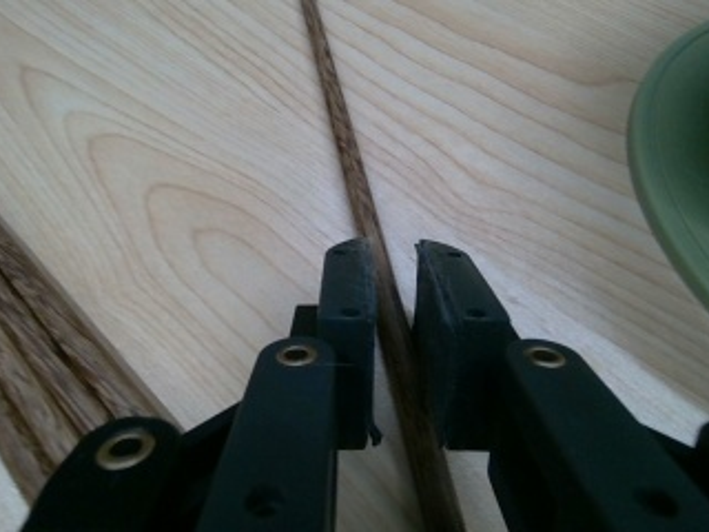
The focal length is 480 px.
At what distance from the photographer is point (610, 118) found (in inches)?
5.70

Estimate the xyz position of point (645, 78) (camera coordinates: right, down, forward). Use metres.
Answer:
(0.092, -0.059, 0.151)

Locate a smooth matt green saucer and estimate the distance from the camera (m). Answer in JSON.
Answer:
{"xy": [707, 222], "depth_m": 0.121}

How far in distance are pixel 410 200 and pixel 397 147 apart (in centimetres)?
2.0

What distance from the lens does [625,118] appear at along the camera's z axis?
0.145 meters

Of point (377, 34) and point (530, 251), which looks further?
point (377, 34)

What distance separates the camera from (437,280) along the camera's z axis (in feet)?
0.281

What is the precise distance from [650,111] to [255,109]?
118mm

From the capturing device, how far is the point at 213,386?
106 mm

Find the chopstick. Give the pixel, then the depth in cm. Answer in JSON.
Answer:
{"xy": [351, 167], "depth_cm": 13.7}

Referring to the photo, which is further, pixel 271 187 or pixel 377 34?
pixel 377 34

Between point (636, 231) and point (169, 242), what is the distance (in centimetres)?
12.2

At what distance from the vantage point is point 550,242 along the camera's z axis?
12.3cm

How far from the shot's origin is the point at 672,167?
0.130 metres

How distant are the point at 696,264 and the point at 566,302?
0.033 m

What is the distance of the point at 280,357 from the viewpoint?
0.069m

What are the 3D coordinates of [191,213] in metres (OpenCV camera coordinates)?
(-0.044, -0.014, 0.130)

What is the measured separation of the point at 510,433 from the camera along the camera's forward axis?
68 mm

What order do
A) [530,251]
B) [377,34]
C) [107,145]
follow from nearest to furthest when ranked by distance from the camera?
1. [530,251]
2. [107,145]
3. [377,34]
